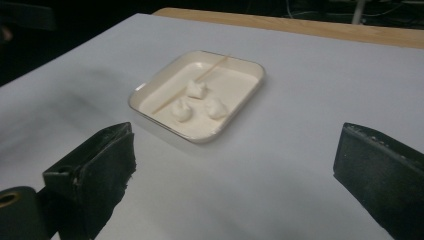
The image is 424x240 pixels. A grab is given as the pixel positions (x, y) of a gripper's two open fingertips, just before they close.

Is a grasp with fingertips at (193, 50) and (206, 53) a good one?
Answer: No

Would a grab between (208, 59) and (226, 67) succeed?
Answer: No

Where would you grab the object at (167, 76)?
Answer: [[243, 91], [270, 96]]

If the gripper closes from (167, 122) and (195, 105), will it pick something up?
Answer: Yes

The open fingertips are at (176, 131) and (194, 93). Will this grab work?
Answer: No

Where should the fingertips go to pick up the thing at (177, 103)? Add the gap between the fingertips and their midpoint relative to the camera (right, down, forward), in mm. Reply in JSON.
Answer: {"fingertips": [[165, 120], [198, 107]], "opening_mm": 45, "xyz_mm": [-37, -7, 278]}

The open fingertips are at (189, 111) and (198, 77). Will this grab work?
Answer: No

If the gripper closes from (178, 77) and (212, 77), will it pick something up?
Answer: No

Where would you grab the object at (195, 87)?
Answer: [[182, 91], [211, 95]]

